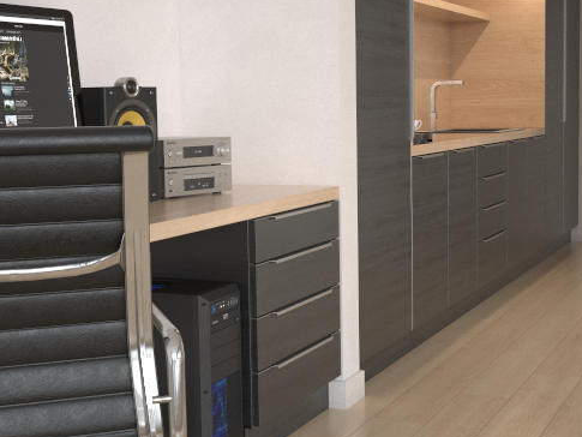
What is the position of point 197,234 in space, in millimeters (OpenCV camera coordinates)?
(-266, 46, 3025)

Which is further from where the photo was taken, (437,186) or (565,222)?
(565,222)

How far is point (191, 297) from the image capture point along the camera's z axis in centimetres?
279

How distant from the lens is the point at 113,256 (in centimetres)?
159

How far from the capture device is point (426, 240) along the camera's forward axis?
4.39 metres

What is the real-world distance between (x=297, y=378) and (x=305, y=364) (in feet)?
0.23

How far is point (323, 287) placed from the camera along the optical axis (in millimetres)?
3407

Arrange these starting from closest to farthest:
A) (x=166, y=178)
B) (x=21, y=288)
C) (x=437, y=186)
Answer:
(x=21, y=288) < (x=166, y=178) < (x=437, y=186)

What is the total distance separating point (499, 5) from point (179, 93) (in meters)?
3.42

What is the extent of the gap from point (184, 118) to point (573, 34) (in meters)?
4.37

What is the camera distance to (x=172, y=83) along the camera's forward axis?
12.0 ft

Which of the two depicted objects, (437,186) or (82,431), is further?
(437,186)

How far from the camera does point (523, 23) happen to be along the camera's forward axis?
6.51 m

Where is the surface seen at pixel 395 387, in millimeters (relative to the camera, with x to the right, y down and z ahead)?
(376, 607, 3840)

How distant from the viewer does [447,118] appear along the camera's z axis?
6684 millimetres

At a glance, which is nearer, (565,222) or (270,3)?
(270,3)

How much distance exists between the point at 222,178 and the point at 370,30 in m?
0.85

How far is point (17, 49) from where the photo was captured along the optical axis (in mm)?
2691

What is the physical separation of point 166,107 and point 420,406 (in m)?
1.33

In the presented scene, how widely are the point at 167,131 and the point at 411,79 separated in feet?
3.44

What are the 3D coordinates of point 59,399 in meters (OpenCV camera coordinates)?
(-0.36, 0.28, 1.66)

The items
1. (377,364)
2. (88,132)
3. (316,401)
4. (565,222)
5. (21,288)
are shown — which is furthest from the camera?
(565,222)

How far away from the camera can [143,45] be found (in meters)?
3.49
